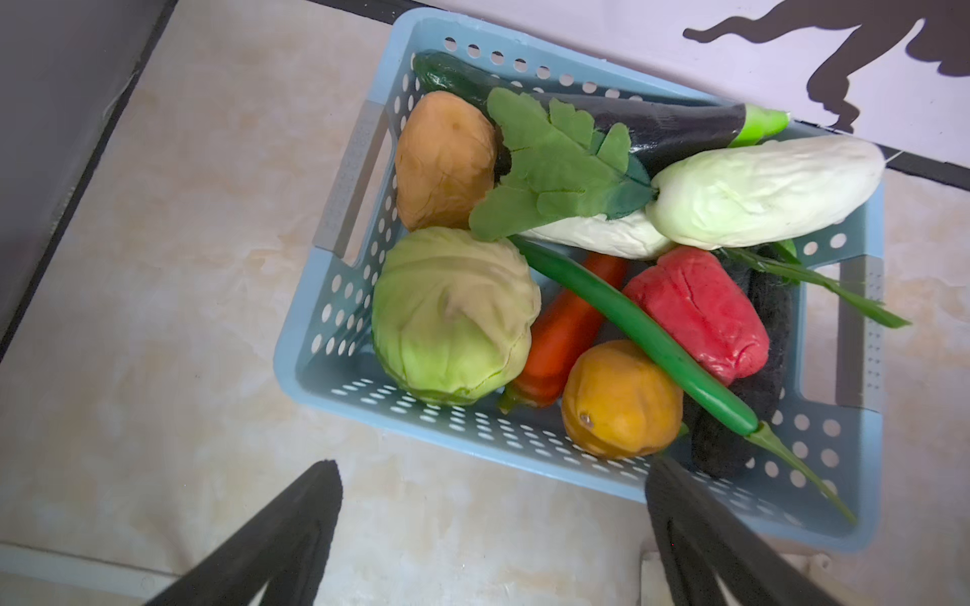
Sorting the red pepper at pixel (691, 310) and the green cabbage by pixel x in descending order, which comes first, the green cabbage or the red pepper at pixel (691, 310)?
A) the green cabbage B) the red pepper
B
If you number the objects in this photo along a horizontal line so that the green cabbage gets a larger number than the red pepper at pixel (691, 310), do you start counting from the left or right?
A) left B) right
B
